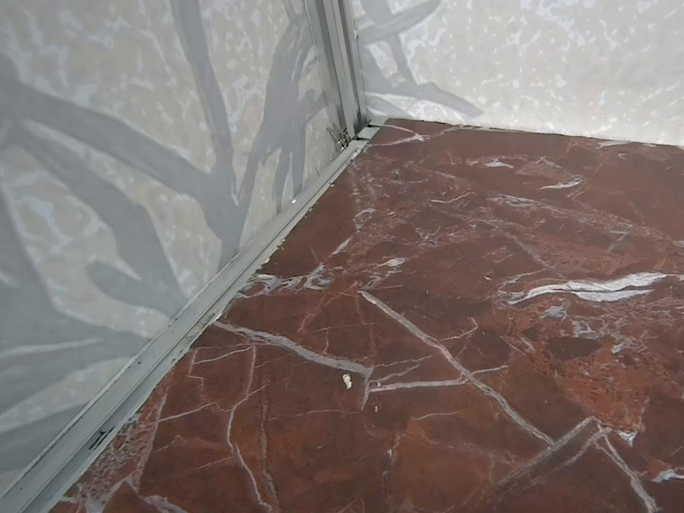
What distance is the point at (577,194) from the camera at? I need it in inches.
It's 11.8 in away.
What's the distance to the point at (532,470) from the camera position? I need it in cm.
The camera is 16.5 cm from the point at (532,470).
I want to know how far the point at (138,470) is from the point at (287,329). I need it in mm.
Close to 93 mm.
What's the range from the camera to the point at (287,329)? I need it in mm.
It's 260 mm away.
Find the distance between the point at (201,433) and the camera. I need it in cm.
About 22.0 cm.
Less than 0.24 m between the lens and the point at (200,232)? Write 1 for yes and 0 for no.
0
